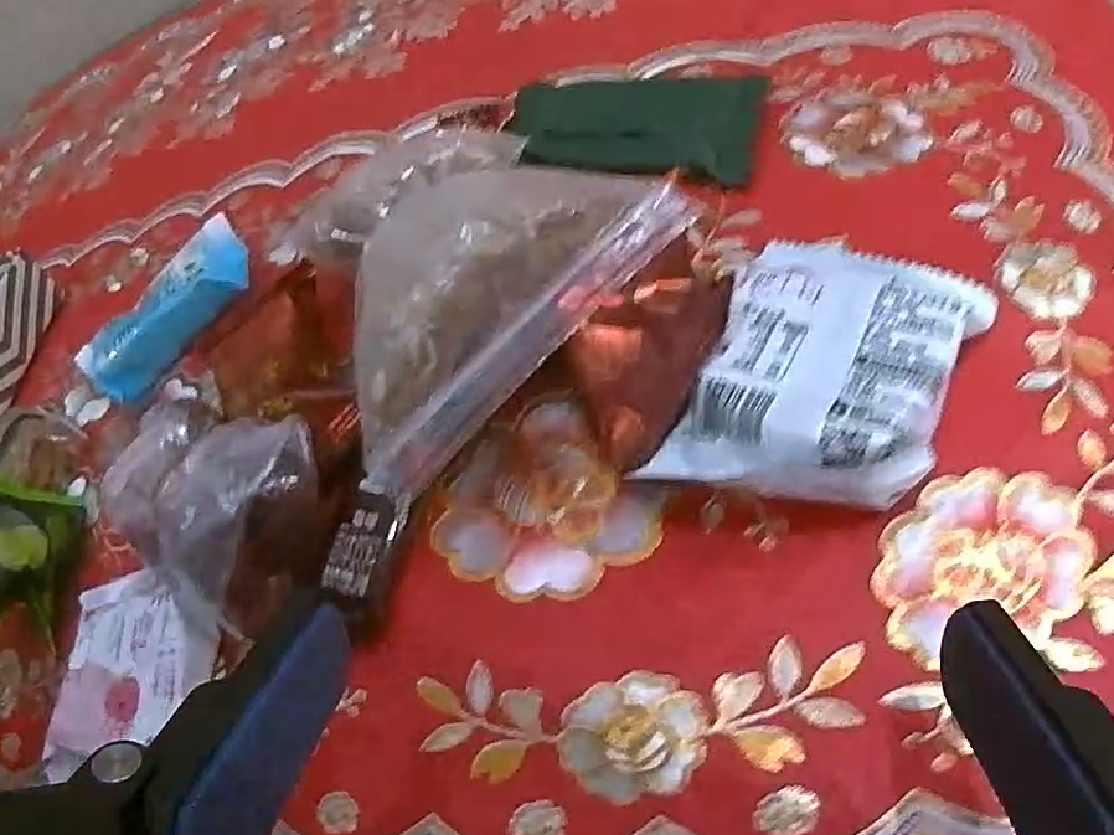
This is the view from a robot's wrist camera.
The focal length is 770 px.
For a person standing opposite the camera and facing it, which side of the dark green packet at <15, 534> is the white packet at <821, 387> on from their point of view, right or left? left
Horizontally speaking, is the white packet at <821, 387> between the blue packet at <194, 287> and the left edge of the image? no
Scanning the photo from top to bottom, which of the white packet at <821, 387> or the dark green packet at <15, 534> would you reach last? the dark green packet
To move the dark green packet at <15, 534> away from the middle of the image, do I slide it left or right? left
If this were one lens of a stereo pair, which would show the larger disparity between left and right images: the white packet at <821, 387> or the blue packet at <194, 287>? the white packet
